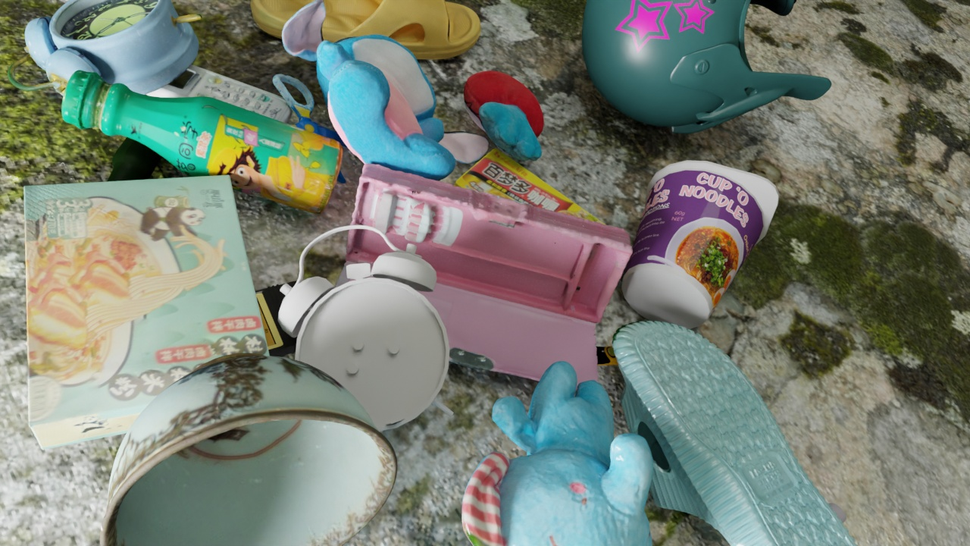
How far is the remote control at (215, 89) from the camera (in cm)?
66.1
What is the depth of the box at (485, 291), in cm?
56.1
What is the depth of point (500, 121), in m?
0.691
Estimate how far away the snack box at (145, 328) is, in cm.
49.5
